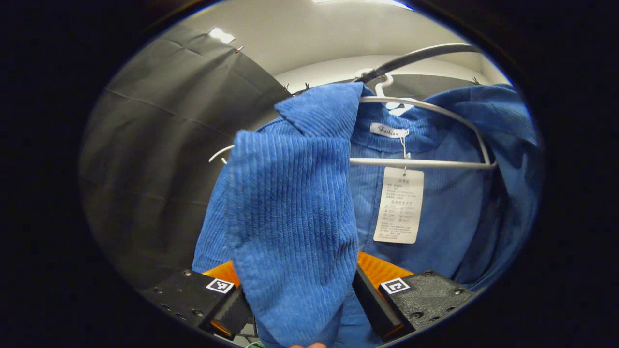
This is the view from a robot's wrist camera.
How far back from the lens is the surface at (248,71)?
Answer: Roughly 0.692 metres.
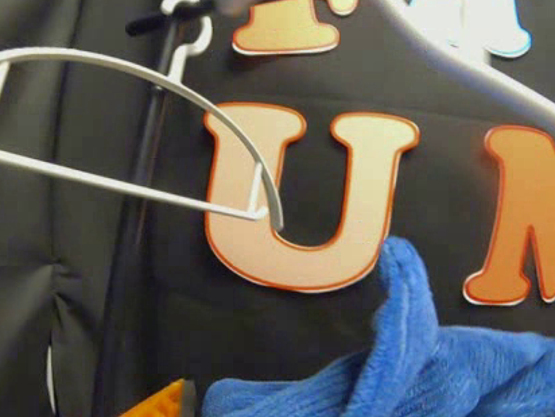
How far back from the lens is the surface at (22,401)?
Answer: Roughly 0.599 metres.
